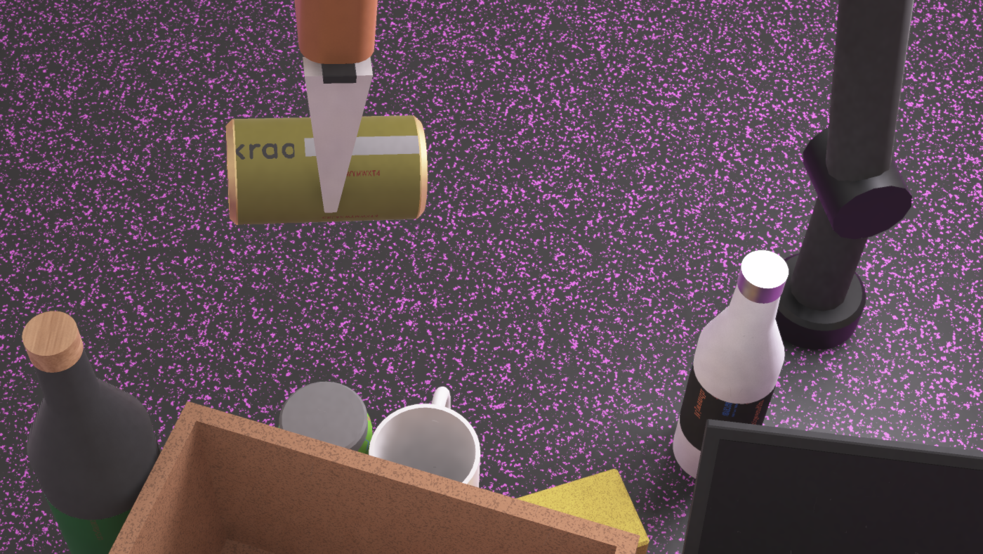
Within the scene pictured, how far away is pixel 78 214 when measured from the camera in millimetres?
1253

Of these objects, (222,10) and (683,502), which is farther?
(222,10)

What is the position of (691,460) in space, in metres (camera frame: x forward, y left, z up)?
(1.106, -0.150, -0.137)

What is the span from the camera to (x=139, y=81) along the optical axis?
1.346 metres

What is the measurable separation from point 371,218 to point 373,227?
1.042ft

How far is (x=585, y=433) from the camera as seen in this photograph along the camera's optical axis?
114.1cm

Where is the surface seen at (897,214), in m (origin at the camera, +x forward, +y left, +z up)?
(1.067, -0.293, 0.045)

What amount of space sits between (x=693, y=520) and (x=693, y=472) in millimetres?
165

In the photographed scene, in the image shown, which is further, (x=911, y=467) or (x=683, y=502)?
(x=683, y=502)

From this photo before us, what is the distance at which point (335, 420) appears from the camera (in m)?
1.020

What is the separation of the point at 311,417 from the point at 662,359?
308 mm

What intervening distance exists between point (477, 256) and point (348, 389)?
241 mm

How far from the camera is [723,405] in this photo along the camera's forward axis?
103.0cm

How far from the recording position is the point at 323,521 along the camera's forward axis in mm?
1002

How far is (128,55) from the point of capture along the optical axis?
1364 millimetres

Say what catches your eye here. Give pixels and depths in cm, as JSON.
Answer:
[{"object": "can", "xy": [291, 176], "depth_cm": 90.2}]

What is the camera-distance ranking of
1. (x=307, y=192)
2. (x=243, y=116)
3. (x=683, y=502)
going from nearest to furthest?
1. (x=307, y=192)
2. (x=683, y=502)
3. (x=243, y=116)

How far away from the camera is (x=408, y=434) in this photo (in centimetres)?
105.2
